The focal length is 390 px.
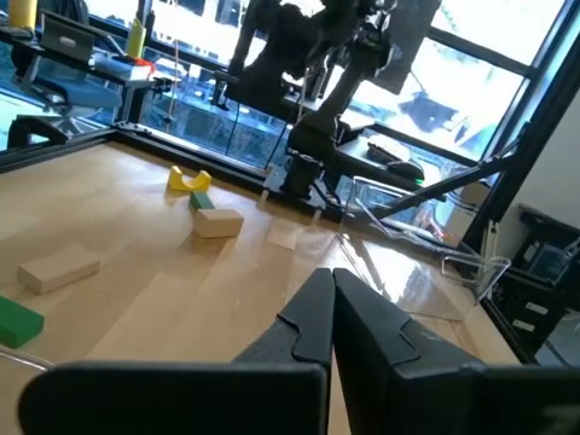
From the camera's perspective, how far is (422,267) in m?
0.699

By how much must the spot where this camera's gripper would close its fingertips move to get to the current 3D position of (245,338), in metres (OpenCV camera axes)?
(-0.052, 0.094, 0.256)

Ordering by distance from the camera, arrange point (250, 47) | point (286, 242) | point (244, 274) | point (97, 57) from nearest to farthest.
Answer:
1. point (244, 274)
2. point (286, 242)
3. point (250, 47)
4. point (97, 57)

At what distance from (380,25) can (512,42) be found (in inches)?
118.06

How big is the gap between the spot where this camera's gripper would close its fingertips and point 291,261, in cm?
44.0

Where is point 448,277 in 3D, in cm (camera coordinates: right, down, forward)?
(28.6, 10.8, 69.9)

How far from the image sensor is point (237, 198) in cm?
69.1

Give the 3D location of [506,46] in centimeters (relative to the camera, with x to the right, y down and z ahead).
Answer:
(171.6, -135.2, 306.8)

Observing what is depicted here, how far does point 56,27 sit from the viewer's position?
5.945 feet

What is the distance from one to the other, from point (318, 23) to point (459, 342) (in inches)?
18.28

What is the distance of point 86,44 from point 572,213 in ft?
11.042

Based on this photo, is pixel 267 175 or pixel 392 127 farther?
pixel 392 127

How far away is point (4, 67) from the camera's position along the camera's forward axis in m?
3.234

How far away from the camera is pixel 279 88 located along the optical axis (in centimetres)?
55.4

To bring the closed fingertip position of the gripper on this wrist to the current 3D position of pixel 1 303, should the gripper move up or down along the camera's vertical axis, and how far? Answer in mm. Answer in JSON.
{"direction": "down", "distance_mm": 44}

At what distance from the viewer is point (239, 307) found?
0.409 metres

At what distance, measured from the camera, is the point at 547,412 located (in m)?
0.035

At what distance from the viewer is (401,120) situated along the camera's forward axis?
333.6 centimetres

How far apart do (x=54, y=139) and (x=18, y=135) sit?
0.050 meters

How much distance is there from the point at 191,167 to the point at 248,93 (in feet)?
0.832

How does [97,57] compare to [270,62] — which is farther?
[97,57]

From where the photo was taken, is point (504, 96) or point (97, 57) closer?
point (97, 57)

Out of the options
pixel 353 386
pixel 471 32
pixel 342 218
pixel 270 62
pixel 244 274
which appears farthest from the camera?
pixel 471 32

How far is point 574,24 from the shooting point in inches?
112.03

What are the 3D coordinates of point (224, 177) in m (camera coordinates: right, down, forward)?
(-0.127, -0.078, 0.756)

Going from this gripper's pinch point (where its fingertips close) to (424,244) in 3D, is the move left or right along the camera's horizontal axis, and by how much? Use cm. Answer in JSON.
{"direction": "right", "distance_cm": 25.7}
